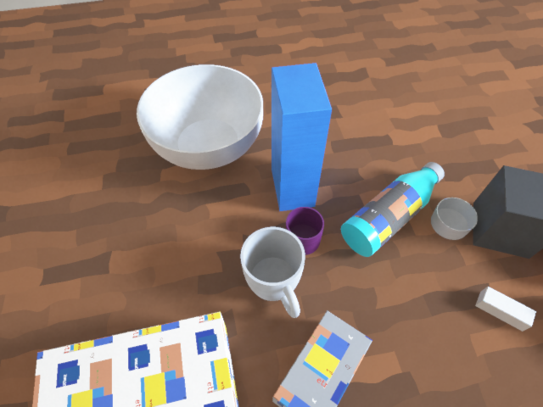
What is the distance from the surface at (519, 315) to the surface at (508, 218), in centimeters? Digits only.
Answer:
11
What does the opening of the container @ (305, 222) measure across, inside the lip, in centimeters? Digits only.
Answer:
4
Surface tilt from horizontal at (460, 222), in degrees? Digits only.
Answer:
0
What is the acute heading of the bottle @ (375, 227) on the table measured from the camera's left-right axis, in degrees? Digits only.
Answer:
42
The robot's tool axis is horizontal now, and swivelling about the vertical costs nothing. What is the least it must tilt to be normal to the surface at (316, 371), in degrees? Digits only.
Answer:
90
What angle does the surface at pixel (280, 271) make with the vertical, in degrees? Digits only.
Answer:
90
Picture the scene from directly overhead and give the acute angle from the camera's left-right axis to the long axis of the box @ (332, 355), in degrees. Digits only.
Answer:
55
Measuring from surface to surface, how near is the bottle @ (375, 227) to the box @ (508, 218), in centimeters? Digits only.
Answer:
5
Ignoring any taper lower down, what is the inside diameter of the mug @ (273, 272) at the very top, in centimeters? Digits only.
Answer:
7
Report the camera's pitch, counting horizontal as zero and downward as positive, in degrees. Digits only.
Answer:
57
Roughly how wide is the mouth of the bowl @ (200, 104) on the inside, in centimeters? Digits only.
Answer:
17
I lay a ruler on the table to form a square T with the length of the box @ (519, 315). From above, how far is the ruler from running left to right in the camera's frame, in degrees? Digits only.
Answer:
57
